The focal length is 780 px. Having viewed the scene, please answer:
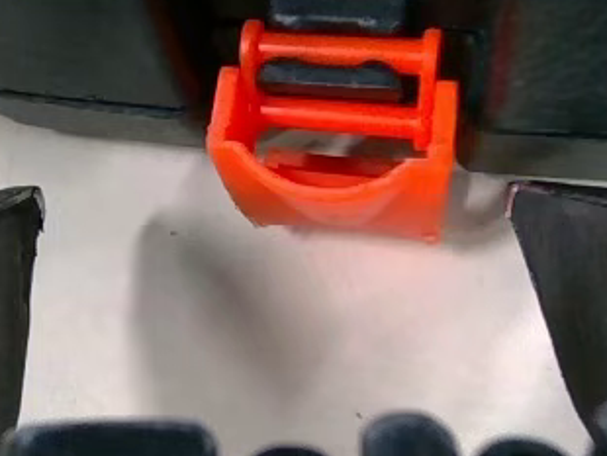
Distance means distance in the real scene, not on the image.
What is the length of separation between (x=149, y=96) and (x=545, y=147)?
50 millimetres

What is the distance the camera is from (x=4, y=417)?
0.260ft

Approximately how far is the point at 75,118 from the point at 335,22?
5.1 cm

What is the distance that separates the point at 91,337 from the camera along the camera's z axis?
4.83 inches

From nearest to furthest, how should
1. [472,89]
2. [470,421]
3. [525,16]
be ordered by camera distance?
[525,16] → [472,89] → [470,421]

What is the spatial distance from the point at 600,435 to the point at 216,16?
0.212 ft

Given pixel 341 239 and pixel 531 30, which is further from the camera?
pixel 341 239

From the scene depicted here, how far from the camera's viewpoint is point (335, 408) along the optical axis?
0.380 feet

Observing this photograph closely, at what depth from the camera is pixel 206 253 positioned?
12.5 centimetres

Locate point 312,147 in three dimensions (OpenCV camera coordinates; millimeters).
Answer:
(1, -12, 112)

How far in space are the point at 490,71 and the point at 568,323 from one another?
1.29 inches

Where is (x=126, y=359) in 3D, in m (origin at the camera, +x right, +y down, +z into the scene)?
(-0.028, 0.020, 0.121)

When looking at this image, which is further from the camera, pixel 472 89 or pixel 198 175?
pixel 198 175

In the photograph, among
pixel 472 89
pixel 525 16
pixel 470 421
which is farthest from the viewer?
pixel 470 421

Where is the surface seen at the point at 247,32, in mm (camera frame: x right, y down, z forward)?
(-6, -23, 89)

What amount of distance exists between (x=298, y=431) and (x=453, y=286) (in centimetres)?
3.1

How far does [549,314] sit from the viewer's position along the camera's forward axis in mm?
104

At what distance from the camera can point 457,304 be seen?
118 millimetres

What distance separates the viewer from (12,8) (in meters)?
0.08

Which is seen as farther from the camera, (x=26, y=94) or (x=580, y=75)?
(x=26, y=94)

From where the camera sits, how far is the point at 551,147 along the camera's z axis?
96 mm

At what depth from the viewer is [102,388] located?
0.394ft

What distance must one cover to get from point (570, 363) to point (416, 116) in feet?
0.12
